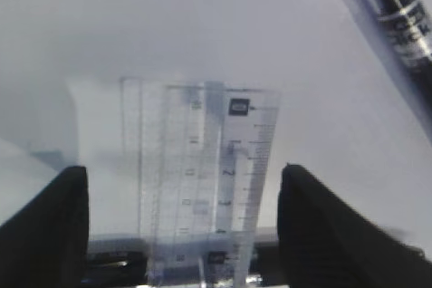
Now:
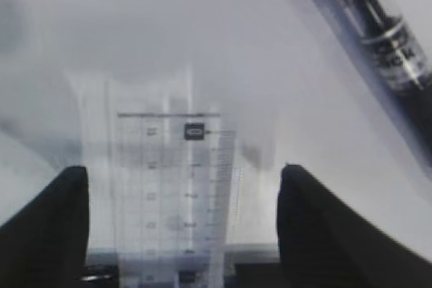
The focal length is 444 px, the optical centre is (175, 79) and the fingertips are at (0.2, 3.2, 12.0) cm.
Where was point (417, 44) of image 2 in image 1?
out of view
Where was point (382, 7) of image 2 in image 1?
out of view
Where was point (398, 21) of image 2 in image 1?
out of view
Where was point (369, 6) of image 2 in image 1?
out of view
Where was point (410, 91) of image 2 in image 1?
[424, 67]
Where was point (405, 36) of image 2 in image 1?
[421, 12]
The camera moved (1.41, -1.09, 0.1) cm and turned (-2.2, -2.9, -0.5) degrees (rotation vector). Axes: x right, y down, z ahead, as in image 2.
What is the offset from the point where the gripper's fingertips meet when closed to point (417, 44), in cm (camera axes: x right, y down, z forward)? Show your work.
Match in image 1: out of view, so can't triangulate
Depth ≈ 11.4 cm
Right of the camera = (x − centre x) × depth ÷ focal length = (417 − 175) × 11.4 ÷ 444 = 6.2 cm
Down from the camera = (y − centre y) × depth ÷ focal length = (44 − 79) × 11.4 ÷ 444 = -0.9 cm
From the fingertips = (right, down, depth) − fingertips = (6.2, -0.9, 11.4) − (0.2, 3.2, 12.0) = (6.0, -4.1, -0.6) cm
Would the fingertips close on that exact spot? no
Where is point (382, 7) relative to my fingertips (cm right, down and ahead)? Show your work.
Match in image 1: out of view, so can't triangulate
Depth ≈ 11.2 cm
Right of the camera = (x − centre x) × depth ÷ focal length = (382 − 175) × 11.2 ÷ 444 = 5.2 cm
Down from the camera = (y − centre y) × depth ÷ focal length = (7 − 79) × 11.2 ÷ 444 = -1.8 cm
From the fingertips = (right, down, depth) − fingertips = (5.2, -1.8, 11.2) − (0.2, 3.2, 12.0) = (5.0, -5.0, -0.8) cm
Would the fingertips close on that exact spot? no
